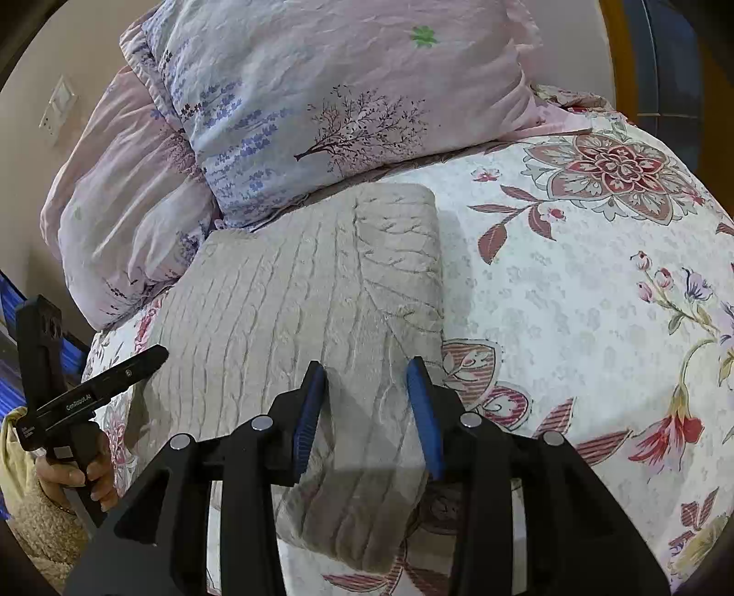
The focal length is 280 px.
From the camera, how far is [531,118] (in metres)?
0.227

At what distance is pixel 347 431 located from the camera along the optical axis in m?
0.105

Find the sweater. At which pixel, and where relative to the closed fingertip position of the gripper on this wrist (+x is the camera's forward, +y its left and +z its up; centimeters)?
(294,312), offset (2.3, 4.1, 2.9)

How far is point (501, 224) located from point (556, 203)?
0.053 metres

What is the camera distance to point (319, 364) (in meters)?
0.119

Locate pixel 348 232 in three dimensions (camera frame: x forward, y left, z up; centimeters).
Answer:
(17.4, 1.1, 4.1)

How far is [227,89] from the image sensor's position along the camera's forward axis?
0.208 meters

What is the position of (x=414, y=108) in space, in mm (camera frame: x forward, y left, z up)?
(215, -44, 174)

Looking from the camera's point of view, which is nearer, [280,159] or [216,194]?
[280,159]

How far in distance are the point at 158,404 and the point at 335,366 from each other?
14.7cm

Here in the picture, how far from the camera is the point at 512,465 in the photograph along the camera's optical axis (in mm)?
63

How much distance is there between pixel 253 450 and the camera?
64 mm

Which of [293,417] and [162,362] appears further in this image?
[162,362]

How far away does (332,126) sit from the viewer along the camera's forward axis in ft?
0.785

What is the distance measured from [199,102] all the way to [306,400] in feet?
1.080

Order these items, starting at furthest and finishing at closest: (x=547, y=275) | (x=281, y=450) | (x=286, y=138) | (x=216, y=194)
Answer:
(x=216, y=194), (x=286, y=138), (x=547, y=275), (x=281, y=450)

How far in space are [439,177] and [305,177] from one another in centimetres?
14.2

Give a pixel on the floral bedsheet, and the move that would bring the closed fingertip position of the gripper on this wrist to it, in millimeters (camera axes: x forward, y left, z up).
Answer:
(574, 298), offset (0, -117, 36)

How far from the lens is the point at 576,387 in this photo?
10.4cm
